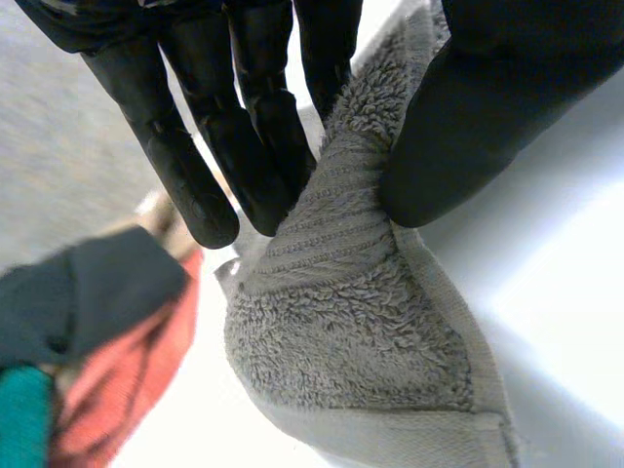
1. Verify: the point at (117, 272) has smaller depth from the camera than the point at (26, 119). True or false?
true
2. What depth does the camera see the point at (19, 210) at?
around 60.4 centimetres
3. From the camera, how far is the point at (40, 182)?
around 60.9 centimetres
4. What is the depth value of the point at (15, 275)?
around 34.8 centimetres
